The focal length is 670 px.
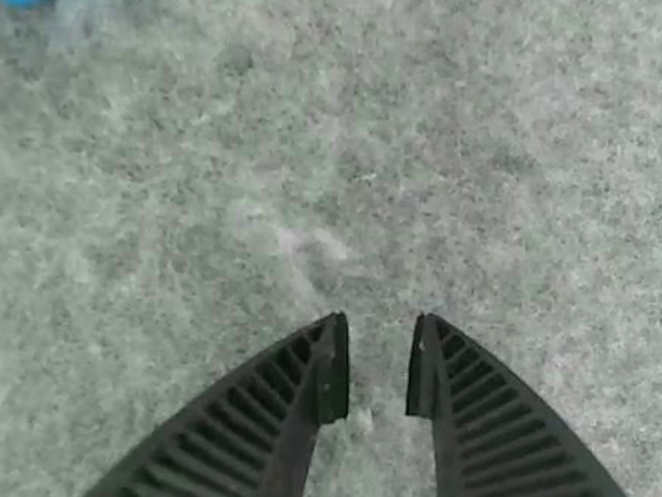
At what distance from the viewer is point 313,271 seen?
0.148 meters

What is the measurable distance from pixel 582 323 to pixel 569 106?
0.054 metres

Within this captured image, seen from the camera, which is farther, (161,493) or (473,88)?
(473,88)

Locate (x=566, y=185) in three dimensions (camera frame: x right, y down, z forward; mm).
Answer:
(58, -16, 160)

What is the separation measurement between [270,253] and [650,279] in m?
0.094

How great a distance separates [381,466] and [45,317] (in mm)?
75

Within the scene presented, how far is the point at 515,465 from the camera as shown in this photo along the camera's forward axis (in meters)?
0.092

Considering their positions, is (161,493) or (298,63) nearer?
(161,493)

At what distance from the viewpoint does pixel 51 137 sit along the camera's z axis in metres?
0.143

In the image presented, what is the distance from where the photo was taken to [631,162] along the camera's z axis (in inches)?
6.45

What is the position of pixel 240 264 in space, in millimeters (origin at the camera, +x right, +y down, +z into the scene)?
(-19, 3, 146)

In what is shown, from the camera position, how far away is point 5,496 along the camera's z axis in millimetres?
133

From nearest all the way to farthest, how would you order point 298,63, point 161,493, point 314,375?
point 161,493, point 314,375, point 298,63

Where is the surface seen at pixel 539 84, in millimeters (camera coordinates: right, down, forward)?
(52, -41, 162)

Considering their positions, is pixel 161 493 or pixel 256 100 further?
pixel 256 100

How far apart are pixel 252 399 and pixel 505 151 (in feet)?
0.289

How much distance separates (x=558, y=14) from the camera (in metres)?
0.166

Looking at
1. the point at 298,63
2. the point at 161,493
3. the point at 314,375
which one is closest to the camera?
the point at 161,493

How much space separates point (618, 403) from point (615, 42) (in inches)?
3.60

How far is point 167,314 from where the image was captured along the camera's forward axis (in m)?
0.143

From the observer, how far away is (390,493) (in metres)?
0.146

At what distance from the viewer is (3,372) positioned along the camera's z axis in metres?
0.136
